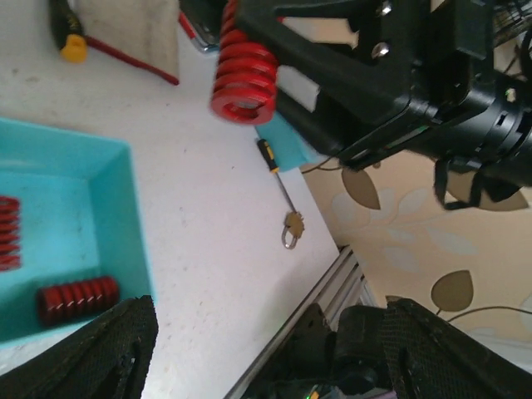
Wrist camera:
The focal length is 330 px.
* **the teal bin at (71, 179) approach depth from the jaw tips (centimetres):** 20.8
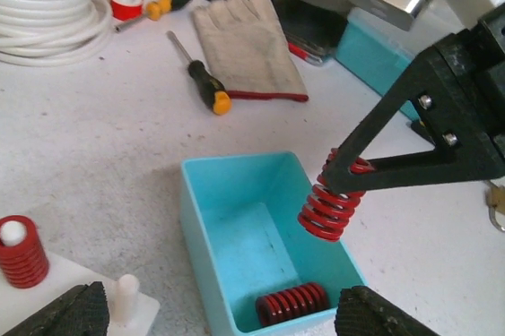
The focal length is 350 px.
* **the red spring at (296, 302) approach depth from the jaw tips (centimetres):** 13.6
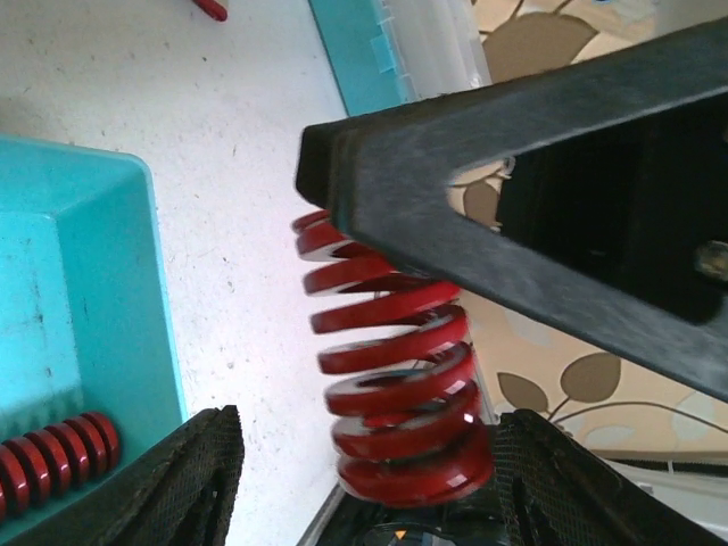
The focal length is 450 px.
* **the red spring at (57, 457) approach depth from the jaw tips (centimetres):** 5.7
